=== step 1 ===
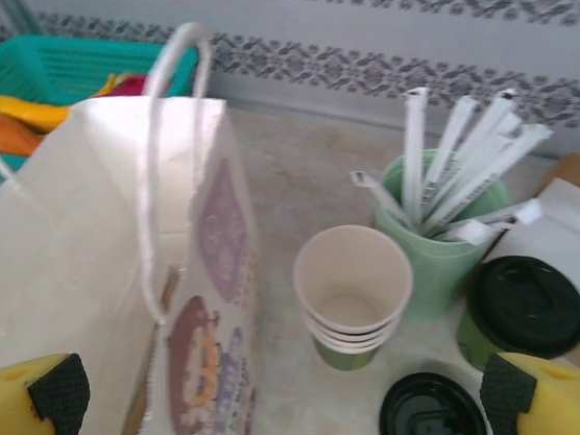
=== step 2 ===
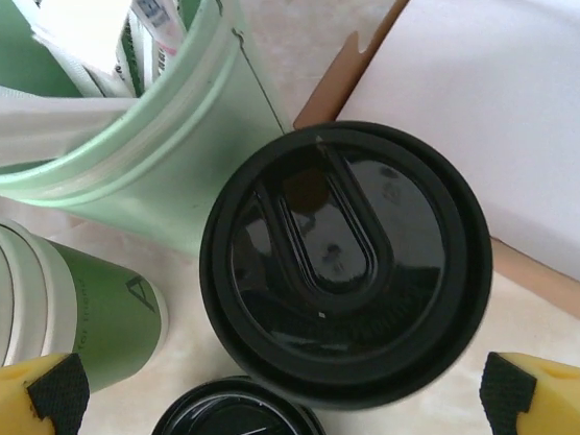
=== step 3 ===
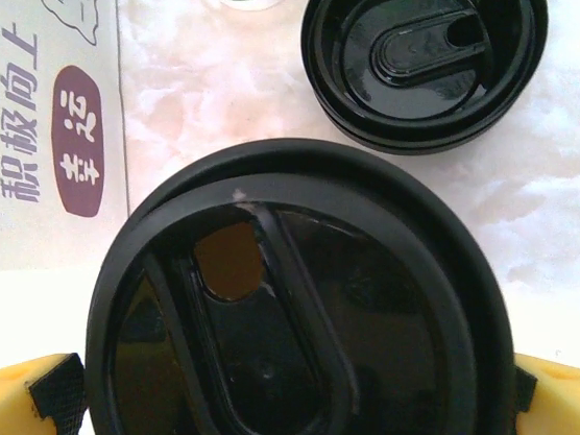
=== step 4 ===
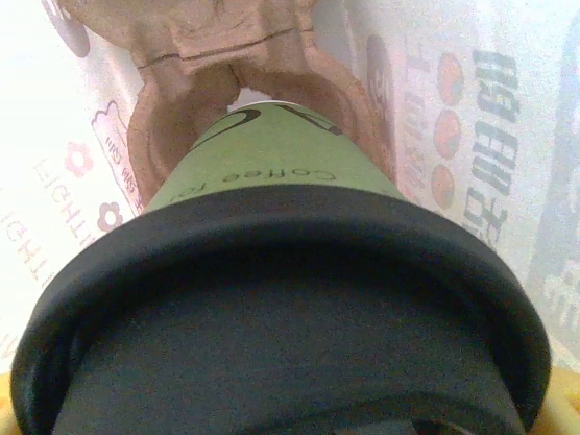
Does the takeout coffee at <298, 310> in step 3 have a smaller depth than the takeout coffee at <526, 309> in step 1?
yes
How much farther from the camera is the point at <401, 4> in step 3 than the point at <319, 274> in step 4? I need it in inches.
4.5 inches
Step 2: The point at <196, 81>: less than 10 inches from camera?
yes
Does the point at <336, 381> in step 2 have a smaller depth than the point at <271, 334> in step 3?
no
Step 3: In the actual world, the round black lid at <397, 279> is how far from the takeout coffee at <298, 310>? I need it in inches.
0.8 inches
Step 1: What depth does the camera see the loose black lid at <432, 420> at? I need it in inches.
14.5 inches
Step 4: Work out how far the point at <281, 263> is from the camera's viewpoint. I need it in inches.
2.3 inches
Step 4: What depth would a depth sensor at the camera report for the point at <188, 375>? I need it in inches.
2.0 inches
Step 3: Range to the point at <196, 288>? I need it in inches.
3.5 inches
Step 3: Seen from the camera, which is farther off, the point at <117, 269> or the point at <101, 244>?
the point at <101, 244>
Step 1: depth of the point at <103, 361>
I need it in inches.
13.3 inches
